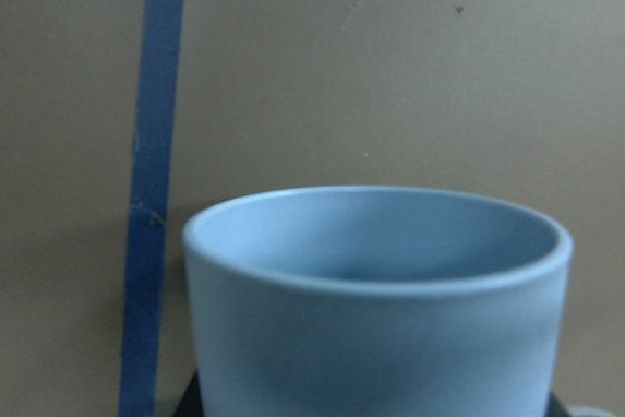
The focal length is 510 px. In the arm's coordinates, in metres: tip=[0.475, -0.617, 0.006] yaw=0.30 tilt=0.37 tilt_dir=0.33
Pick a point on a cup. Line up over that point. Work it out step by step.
Cup: pixel (367, 316)
Spot straight below the gripper: (345, 357)
Gap right in the image ≈ -0.025 m, after correcting for the viewing angle (in raw pixels, the point is right of the landing spot)
Gap up in the image ≈ 0.040 m
Image right, in the arm's axes = (cos(yaw), sin(yaw)) = (cos(0.30), sin(0.30)) = (0.955, 0.296)
Image up, in the arm's axes = (-sin(yaw), cos(yaw)) = (-0.296, 0.955)
Move = gap right × image right + gap up × image up = -0.025 × (0.955, 0.296) + 0.040 × (-0.296, 0.955) = (-0.036, 0.031) m
Goal = tip + move = (0.475, -0.617) + (-0.036, 0.031) = (0.439, -0.586) m
Length of the move = √((-0.036)² + 0.031²) = 0.048 m
Lined up before the move (within 0.02 m)? 0.048 ≥ 0.02, so no
